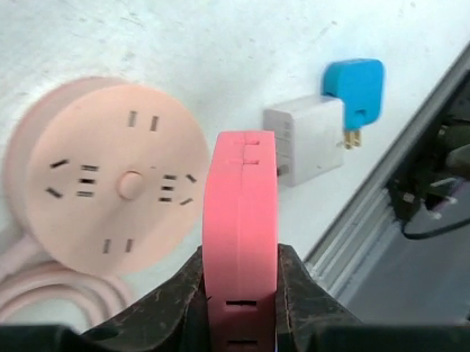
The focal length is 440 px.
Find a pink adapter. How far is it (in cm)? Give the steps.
Position in the image: (241, 189)
Opposite edges: (202, 259), (276, 259)
Size in the image = 276 - 202 = 74 px
Actual size ≈ 1.6 cm
Depth = focal length * actual size / size in the image = 440 * 1.6 / 74 = 9.5 cm
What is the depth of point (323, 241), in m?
0.42
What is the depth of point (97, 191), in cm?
21.2
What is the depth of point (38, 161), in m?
0.19
